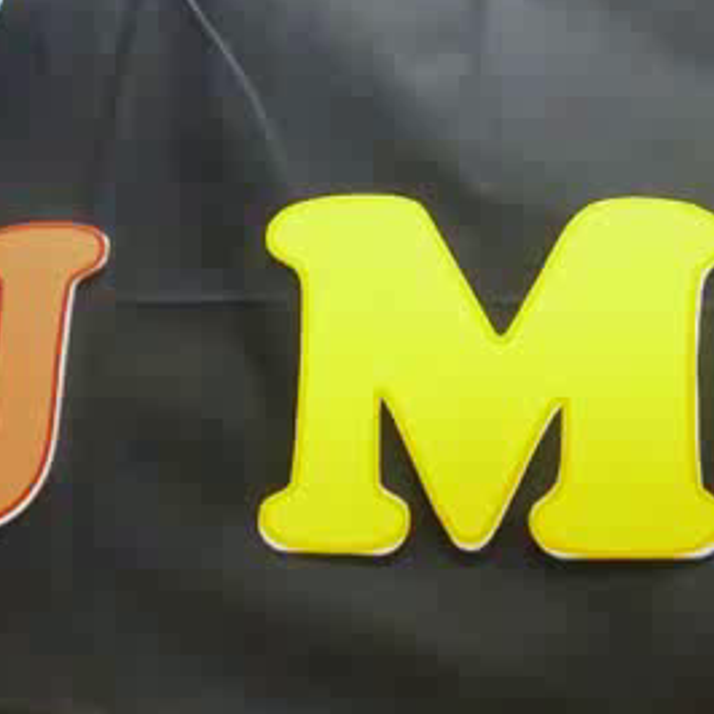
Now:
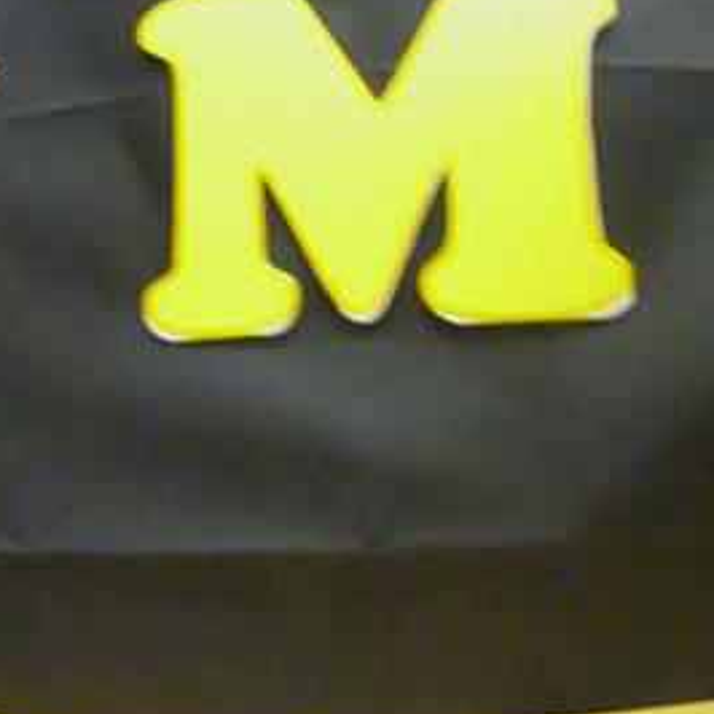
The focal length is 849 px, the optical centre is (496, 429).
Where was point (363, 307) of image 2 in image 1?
[472, 536]
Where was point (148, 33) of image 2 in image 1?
[277, 238]
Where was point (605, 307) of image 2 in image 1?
[698, 548]
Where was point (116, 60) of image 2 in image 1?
[240, 256]
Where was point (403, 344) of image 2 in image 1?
[506, 571]
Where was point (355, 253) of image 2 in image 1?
[468, 483]
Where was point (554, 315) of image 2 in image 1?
[650, 554]
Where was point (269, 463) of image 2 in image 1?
[371, 670]
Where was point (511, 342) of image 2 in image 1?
[608, 574]
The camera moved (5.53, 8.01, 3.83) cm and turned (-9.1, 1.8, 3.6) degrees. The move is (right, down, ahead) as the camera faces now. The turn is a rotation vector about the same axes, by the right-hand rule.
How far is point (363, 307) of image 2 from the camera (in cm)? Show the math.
Same point in image 1: (472, 536)
Lens distortion: too large to triangulate
Estimated depth: about 54.3 cm
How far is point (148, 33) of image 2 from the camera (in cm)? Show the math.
Same point in image 1: (277, 238)
Lens distortion: too large to triangulate
Estimated depth: about 50.1 cm
